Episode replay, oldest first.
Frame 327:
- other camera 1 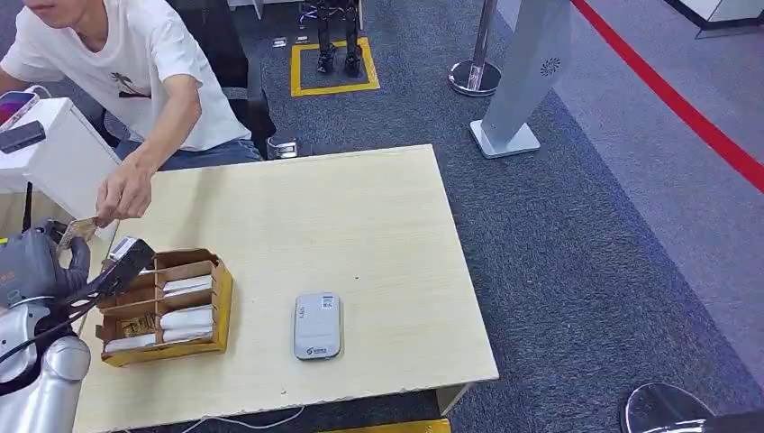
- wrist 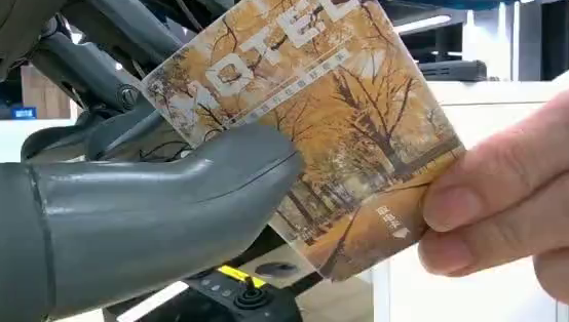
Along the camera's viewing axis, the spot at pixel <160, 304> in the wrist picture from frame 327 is 41.0 cm out.
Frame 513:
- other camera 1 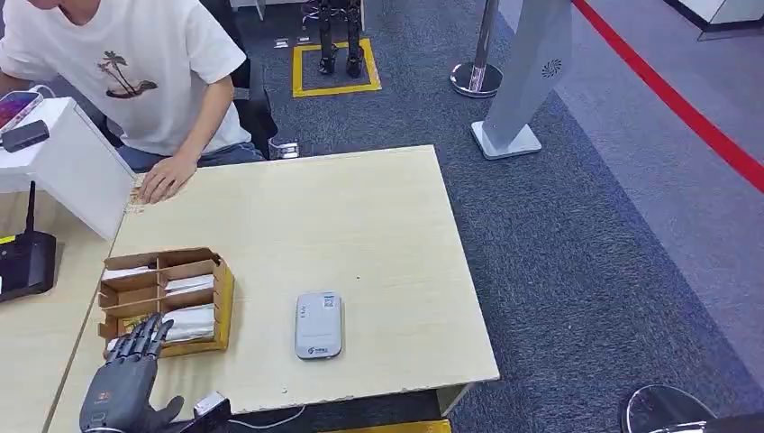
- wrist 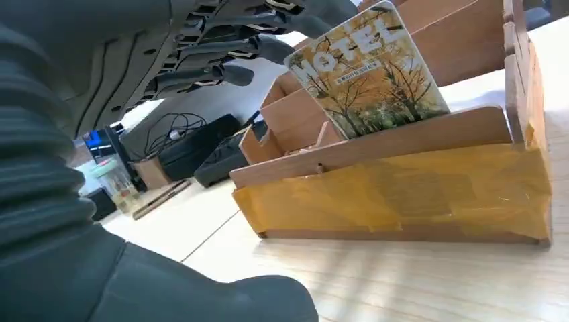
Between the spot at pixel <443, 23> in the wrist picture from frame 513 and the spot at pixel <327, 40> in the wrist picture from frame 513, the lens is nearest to the spot at pixel <327, 40> in the wrist picture from frame 513.
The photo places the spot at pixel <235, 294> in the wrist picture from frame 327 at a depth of 40.3 cm.
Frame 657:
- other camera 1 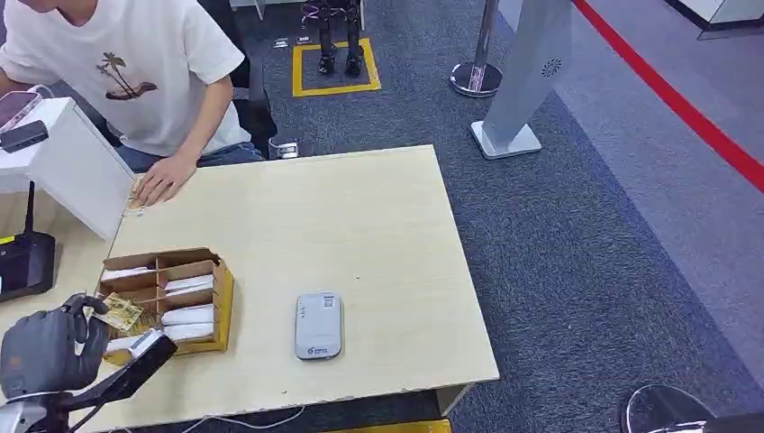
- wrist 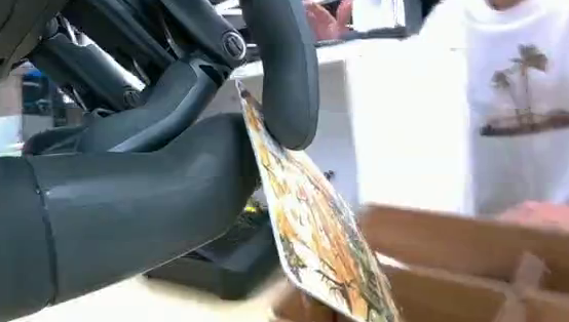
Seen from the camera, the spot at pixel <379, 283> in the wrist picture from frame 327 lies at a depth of 30.0 cm.
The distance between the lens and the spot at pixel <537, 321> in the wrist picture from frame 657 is 18.0 cm.
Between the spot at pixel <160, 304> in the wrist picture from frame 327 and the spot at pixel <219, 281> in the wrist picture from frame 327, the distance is 5.7 cm.
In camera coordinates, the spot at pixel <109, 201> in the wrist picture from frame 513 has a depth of 100.6 cm.
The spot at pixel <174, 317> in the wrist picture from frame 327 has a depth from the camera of 38.7 cm.
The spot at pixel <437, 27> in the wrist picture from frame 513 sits 17.0 cm from the camera.
